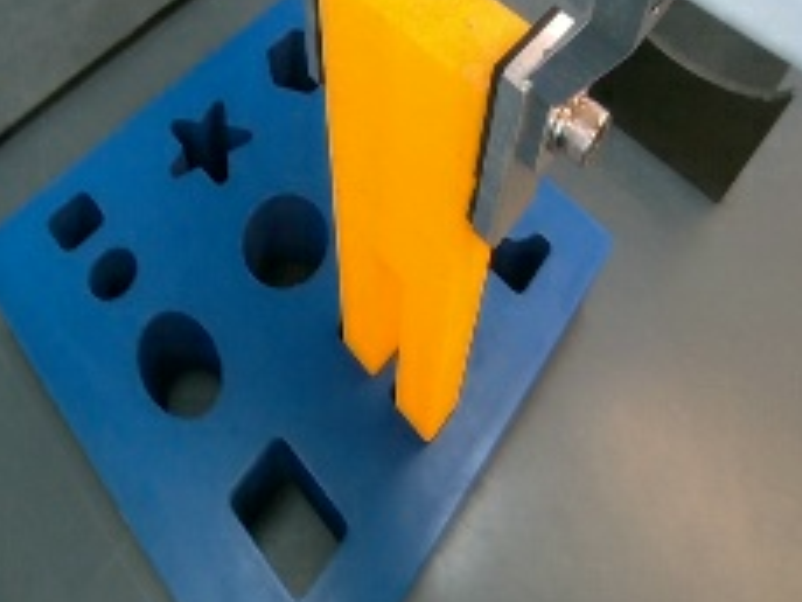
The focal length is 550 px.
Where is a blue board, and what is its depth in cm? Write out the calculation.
Location: (190, 253)
Endpoints: (58, 182), (467, 488)
Span in pixels = sqrt((467 - 58)^2 + (488 - 182)^2) = 511 px
Real span: about 23.0 cm
Distance from the camera = focal length * real span / span in pixels = 550 * 23.0 / 511 = 24.8 cm
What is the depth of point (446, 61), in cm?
11.4
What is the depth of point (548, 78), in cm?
10.2
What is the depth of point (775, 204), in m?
0.36
